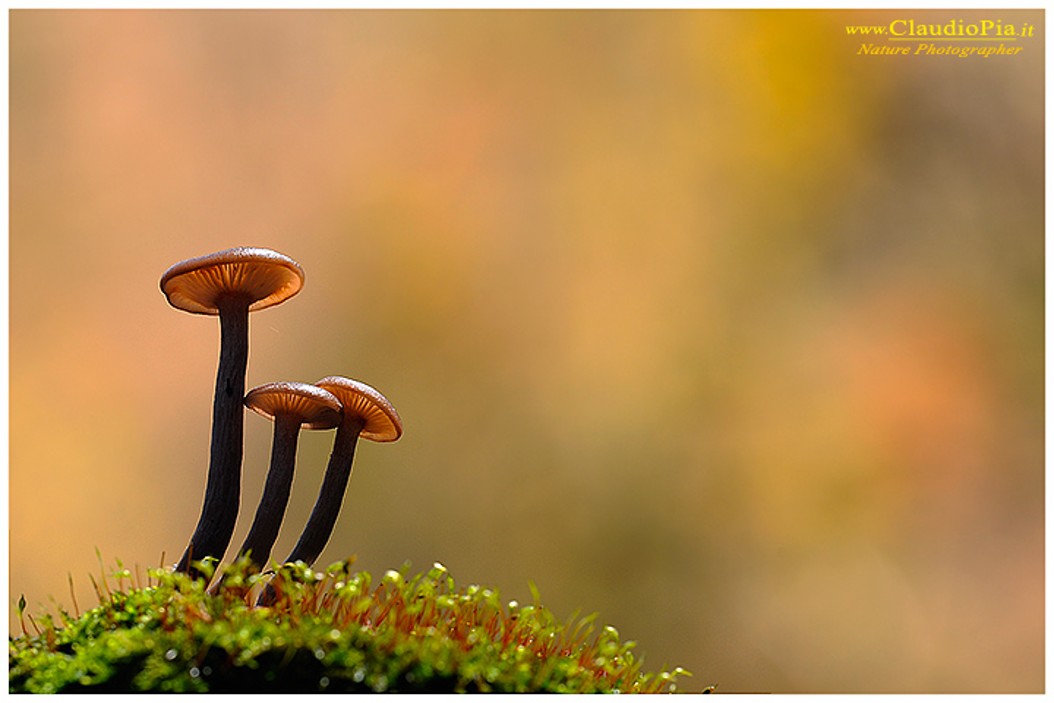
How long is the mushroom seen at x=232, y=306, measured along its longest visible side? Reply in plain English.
End to end, the mushroom seen at x=232, y=306 spans about 5.7 centimeters.
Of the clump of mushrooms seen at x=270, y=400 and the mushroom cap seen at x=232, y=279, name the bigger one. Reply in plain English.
If the clump of mushrooms seen at x=270, y=400 and the mushroom cap seen at x=232, y=279 were placed side by side, the bigger would be the clump of mushrooms.
